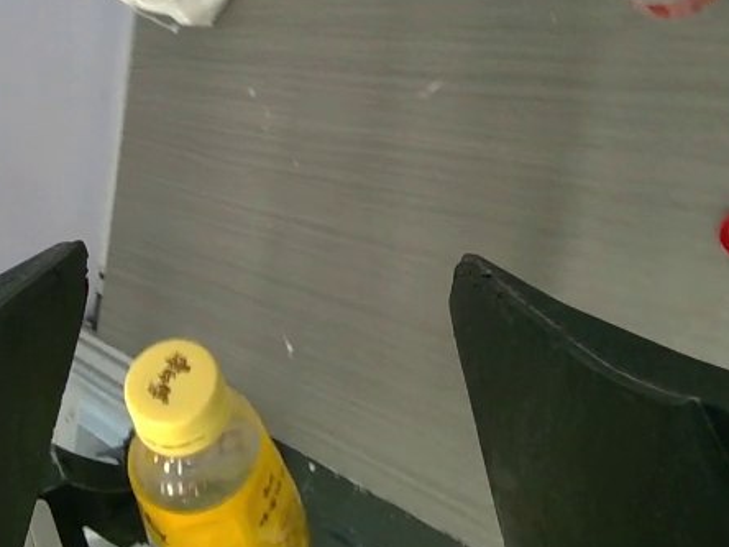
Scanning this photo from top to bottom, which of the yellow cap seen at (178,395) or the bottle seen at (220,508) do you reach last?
The bottle.
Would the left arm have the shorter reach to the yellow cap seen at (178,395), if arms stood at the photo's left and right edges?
Yes.
